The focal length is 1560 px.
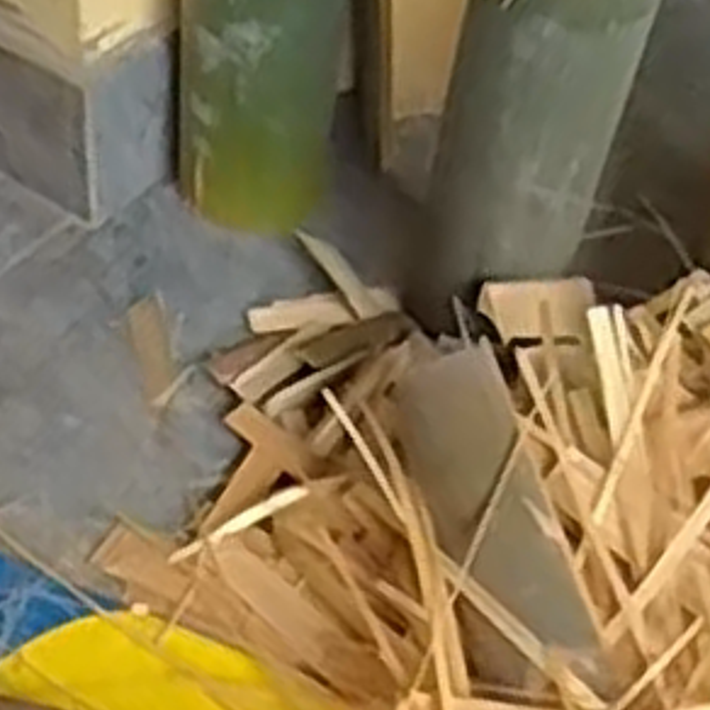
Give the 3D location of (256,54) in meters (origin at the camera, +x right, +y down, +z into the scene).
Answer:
(-0.054, -0.166, 0.856)

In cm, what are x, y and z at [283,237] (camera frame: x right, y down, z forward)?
(-4.2, -6.9, 91.7)

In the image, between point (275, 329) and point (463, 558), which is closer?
point (463, 558)

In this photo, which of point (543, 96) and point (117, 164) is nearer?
point (543, 96)

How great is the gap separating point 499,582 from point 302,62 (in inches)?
13.09

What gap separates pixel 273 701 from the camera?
2.296ft

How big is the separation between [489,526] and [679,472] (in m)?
0.088

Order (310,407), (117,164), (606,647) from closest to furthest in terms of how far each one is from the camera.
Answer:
1. (606,647)
2. (310,407)
3. (117,164)

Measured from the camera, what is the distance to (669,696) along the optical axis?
0.641m

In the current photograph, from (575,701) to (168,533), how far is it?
0.713 feet

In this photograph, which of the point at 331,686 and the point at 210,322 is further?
the point at 210,322

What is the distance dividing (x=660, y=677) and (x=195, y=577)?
218 millimetres

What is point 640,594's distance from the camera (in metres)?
0.676

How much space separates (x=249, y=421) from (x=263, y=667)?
147mm

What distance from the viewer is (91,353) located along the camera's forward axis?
84.8cm

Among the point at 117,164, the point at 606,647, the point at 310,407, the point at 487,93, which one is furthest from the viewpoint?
the point at 117,164

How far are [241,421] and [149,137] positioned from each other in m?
0.216

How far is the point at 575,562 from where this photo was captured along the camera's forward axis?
27.06 inches

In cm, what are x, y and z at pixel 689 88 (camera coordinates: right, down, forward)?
(22.5, -18.0, 106.9)

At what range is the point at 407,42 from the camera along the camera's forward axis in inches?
36.87

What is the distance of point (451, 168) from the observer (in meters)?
0.777

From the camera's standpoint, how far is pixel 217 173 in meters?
0.913

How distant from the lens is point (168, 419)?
81.1cm
